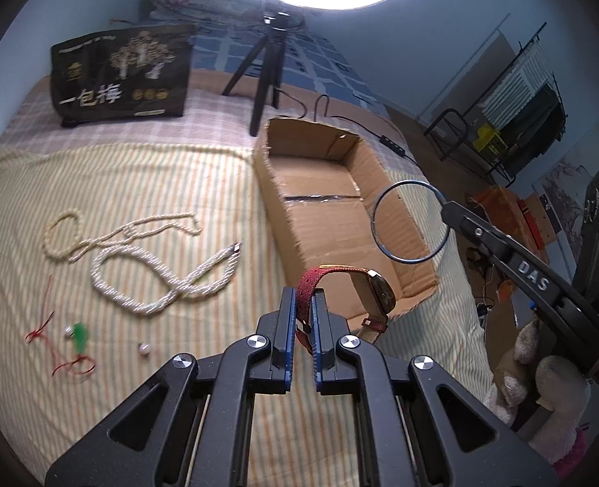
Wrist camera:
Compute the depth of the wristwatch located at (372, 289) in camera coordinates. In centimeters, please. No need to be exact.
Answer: 13 centimeters
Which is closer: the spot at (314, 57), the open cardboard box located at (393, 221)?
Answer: The open cardboard box located at (393, 221)
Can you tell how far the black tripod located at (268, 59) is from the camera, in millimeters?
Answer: 273 millimeters
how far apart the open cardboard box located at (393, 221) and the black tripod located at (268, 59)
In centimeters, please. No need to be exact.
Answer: 30 centimeters
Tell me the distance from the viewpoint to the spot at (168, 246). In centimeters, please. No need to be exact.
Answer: 21 centimeters
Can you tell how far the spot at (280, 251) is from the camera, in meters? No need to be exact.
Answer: 0.25 meters
